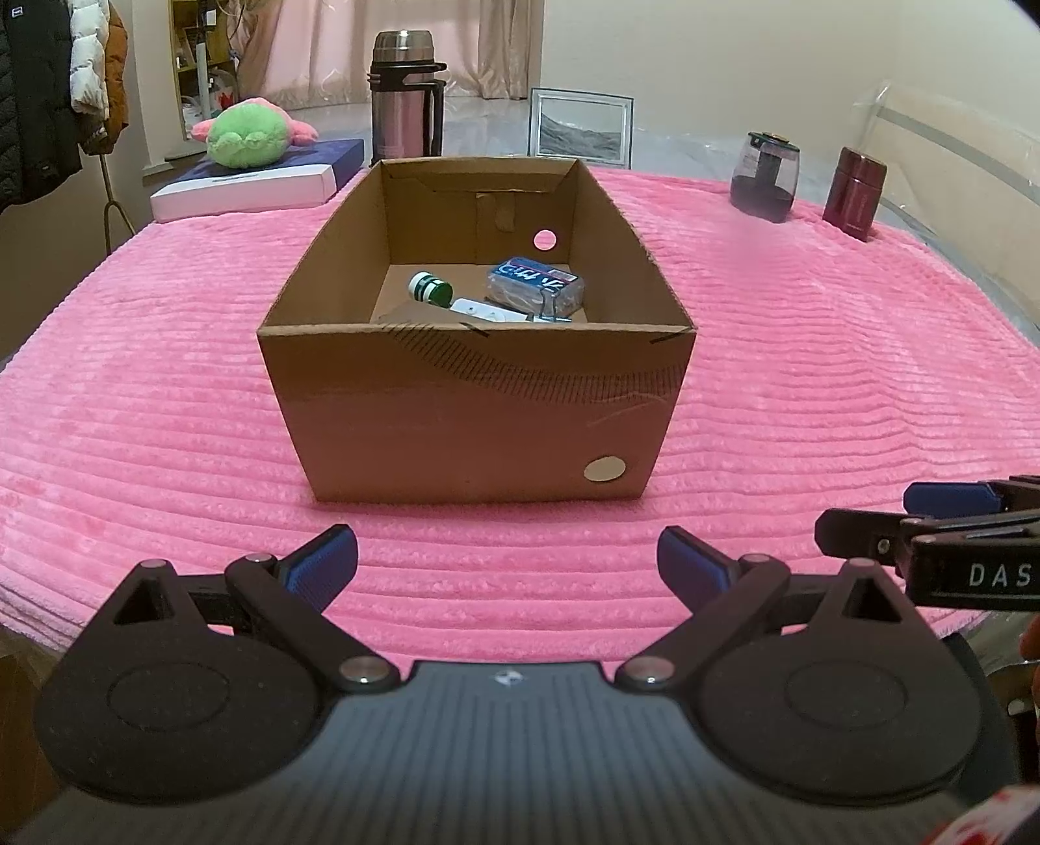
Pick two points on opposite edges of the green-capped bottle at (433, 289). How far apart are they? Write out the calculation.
Actual span ≈ 4.5 cm
Edges: (408, 283), (453, 294)
Apparent span = √((453 - 408)² + (294 - 283)²) = 46 px
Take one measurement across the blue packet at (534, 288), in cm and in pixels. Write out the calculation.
Actual span ≈ 9.5 cm
Edges: (488, 275), (581, 303)
Apparent span = √((581 - 488)² + (303 - 275)²) = 97 px
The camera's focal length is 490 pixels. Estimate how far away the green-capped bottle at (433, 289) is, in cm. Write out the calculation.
Distance = focal length × actual span / apparent span = 490 × 4.5 / 46 = 47.9 cm
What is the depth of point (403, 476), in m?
0.273
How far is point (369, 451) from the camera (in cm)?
25.9
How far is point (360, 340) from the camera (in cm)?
21.2
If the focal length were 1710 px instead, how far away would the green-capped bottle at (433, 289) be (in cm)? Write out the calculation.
Distance = focal length × actual span / apparent span = 1710 × 4.5 / 46 = 167.3 cm
